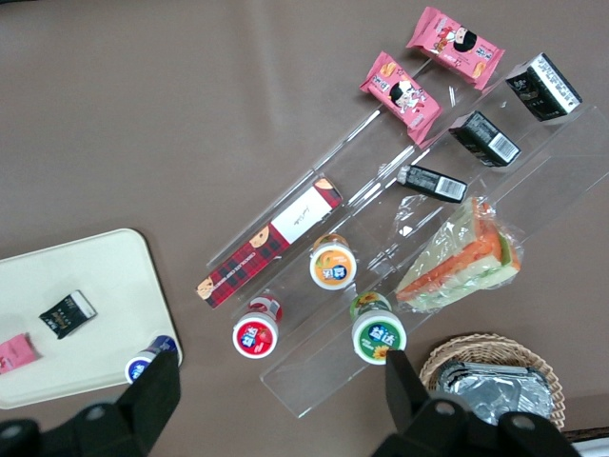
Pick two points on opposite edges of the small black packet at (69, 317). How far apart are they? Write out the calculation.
Real span: about 5.1 cm
Edge pixels: (59, 302), (76, 327)
Span in pixels = sqrt((76 - 59)^2 + (327 - 302)^2) = 30 px
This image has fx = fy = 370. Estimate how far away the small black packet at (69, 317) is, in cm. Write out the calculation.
Distance = focal length * real span / span in pixels = 370 * 5.1 / 30 = 62.9 cm
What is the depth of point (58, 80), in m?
0.583
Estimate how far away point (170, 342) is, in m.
0.631
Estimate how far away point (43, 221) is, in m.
0.620
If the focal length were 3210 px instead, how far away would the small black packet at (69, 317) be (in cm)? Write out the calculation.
Distance = focal length * real span / span in pixels = 3210 * 5.1 / 30 = 545.7 cm
